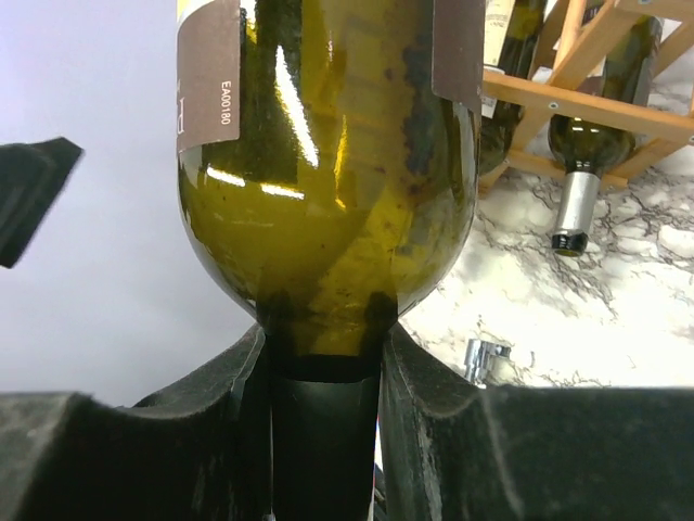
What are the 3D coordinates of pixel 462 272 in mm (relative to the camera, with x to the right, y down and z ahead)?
(138, 11, 522)

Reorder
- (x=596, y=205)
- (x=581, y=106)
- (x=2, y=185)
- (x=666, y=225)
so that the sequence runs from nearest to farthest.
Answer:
(x=2, y=185)
(x=581, y=106)
(x=666, y=225)
(x=596, y=205)

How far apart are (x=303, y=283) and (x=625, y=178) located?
1.390 ft

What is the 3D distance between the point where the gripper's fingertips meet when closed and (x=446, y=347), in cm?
38.2

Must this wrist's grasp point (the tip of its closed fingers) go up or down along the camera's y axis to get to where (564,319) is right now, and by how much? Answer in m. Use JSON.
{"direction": "down", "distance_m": 0.036}

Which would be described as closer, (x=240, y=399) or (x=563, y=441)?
(x=563, y=441)

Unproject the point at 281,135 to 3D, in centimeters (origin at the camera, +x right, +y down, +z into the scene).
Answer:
(-1.4, -2.6, 8.4)

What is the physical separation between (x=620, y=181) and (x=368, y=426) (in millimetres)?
405

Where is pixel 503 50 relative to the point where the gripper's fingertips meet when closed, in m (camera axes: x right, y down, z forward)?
(0.137, -0.202, 0.212)

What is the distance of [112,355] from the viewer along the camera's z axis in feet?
1.85

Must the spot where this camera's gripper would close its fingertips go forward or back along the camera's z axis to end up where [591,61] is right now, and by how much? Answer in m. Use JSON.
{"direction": "forward", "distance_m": 0.135}

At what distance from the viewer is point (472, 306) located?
0.50 m

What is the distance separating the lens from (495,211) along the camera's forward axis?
51.8cm

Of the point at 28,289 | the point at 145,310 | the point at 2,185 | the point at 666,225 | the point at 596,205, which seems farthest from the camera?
the point at 145,310

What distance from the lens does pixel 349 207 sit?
3.43 inches

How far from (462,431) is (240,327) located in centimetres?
64.5

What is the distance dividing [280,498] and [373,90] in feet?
0.34

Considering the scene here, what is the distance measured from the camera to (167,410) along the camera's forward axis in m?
0.07

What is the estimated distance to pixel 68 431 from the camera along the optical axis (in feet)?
0.13

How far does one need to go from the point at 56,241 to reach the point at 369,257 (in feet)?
1.70

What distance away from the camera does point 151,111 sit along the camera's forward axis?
19.29 inches

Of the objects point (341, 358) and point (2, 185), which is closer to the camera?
point (341, 358)

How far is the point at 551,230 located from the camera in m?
0.46

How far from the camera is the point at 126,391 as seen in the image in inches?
23.29

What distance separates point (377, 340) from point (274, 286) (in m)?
0.03

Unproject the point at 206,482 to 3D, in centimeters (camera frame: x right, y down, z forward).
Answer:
(-2.3, 3.4, 6.6)
